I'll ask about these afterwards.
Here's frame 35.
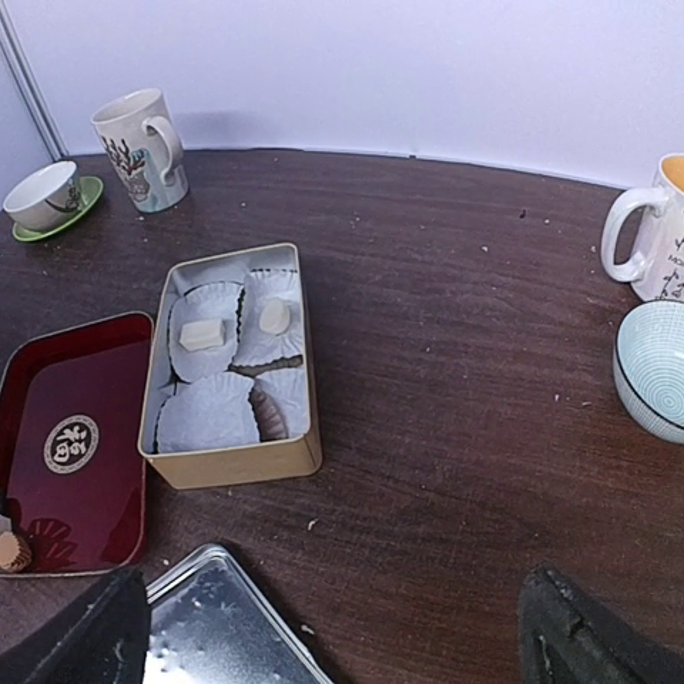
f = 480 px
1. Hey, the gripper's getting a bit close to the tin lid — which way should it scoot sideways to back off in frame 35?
right
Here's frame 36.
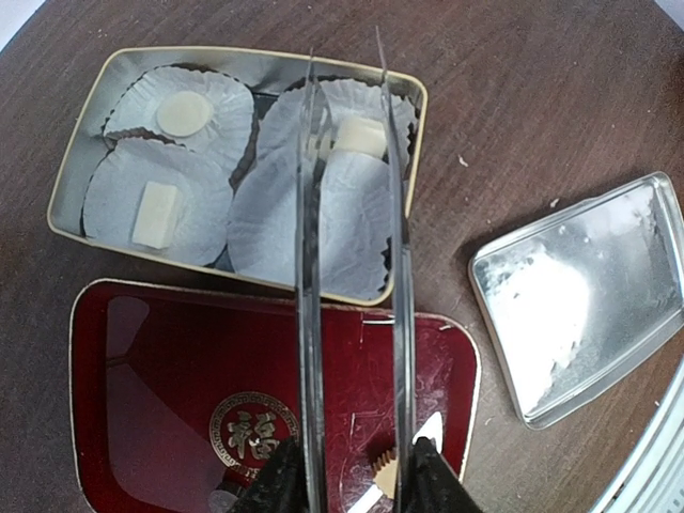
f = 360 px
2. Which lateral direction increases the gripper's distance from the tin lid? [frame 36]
left
